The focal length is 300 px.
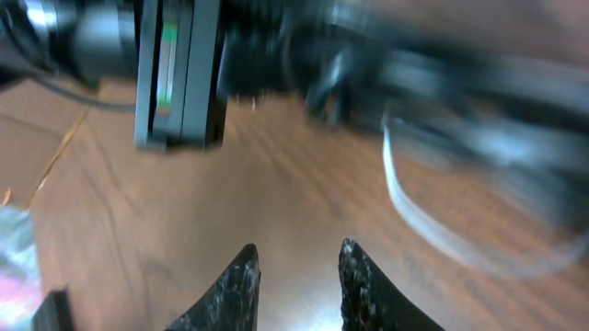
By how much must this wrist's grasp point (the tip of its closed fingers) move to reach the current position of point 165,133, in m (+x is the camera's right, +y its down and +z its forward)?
(-0.043, -0.045, 0.008)

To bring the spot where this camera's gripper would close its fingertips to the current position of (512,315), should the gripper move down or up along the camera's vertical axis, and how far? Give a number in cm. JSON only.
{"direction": "down", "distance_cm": 6.3}

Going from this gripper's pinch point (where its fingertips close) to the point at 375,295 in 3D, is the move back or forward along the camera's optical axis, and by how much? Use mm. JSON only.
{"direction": "back", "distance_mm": 32}

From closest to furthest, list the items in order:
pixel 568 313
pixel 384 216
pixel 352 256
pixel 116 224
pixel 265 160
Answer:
pixel 352 256 < pixel 568 313 < pixel 384 216 < pixel 265 160 < pixel 116 224

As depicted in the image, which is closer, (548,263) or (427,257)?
(548,263)

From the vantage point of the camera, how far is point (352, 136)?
0.977ft

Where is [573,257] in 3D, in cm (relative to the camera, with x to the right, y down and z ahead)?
(17.5, 5.8, 18.4)

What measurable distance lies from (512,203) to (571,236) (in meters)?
0.04

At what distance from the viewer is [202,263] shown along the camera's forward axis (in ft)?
1.16

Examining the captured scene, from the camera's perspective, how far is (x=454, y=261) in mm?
217

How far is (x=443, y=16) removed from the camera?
287mm

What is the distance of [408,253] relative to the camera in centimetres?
23.5

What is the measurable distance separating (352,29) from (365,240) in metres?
0.19

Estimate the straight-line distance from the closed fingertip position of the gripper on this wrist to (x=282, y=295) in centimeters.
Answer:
20.9

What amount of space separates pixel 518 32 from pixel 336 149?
0.592 ft

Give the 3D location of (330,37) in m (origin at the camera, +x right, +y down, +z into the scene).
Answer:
(0.014, -0.046, 0.108)

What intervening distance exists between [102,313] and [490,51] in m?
0.56

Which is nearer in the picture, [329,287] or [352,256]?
[352,256]

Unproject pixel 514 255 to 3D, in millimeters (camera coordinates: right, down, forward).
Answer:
(151, 62, 199)

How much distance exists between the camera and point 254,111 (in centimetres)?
38.8

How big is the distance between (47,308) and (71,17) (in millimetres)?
555

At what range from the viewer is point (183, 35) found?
0.314 ft

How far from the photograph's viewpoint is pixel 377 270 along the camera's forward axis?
7.3 centimetres

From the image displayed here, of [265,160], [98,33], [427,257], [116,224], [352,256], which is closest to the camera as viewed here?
[352,256]

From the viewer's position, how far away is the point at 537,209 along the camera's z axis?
0.20 meters

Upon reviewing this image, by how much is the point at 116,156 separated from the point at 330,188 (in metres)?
0.46

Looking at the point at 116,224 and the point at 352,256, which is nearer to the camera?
the point at 352,256
